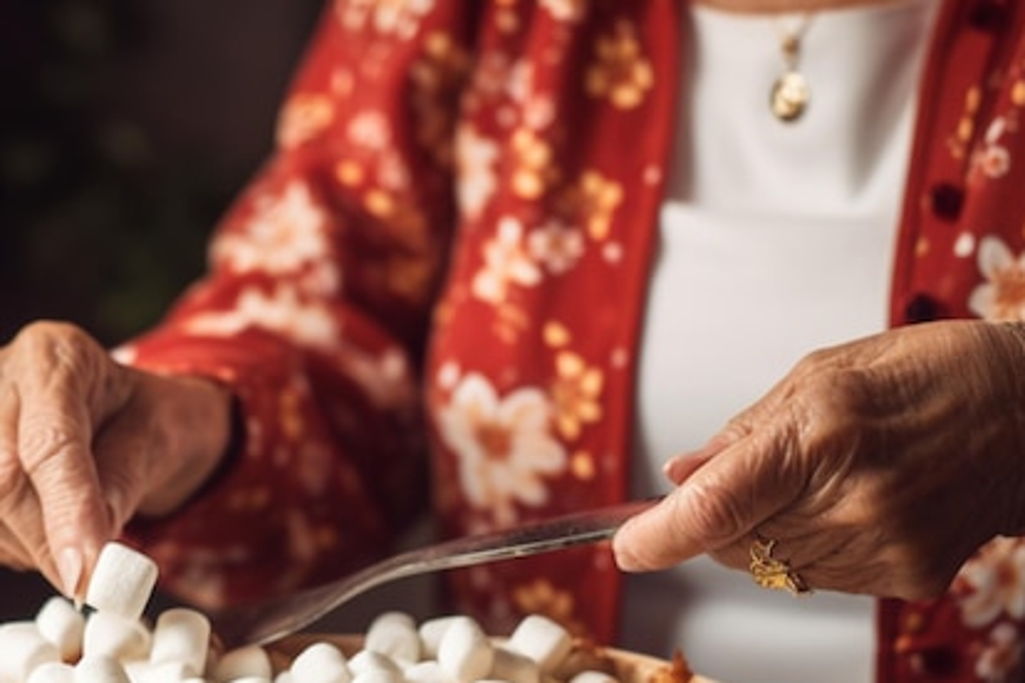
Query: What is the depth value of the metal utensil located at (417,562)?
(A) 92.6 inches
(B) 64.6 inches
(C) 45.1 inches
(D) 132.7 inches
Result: (C) 45.1 inches
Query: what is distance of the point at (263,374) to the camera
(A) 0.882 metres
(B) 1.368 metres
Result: (B) 1.368 metres
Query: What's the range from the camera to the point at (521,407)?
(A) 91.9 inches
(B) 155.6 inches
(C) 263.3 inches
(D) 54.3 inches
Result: (D) 54.3 inches
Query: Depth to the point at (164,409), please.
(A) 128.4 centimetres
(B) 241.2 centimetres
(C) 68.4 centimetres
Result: (A) 128.4 centimetres
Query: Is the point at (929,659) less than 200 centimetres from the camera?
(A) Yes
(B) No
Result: (A) Yes
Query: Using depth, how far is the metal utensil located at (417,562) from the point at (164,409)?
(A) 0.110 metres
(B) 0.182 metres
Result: (B) 0.182 metres
